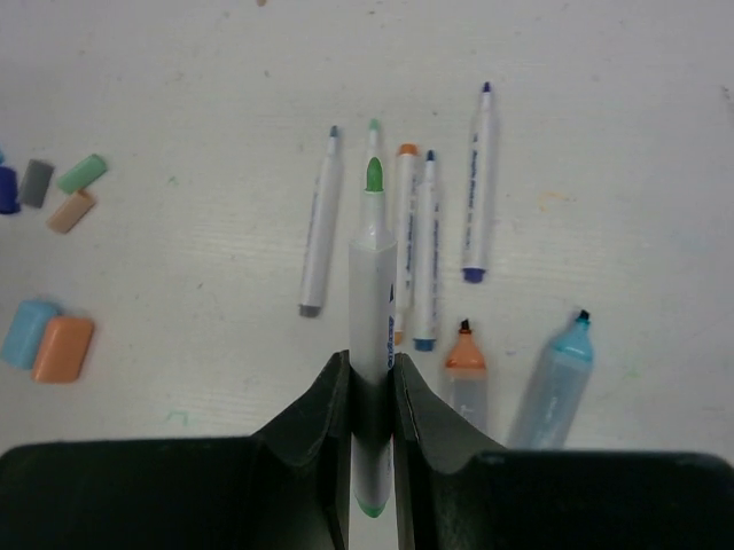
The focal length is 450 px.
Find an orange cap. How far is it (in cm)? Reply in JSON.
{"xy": [406, 149], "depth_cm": 25.2}
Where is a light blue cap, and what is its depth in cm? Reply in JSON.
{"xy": [21, 344], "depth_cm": 27.2}
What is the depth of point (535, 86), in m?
0.252
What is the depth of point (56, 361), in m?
0.269
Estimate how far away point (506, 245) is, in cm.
25.0
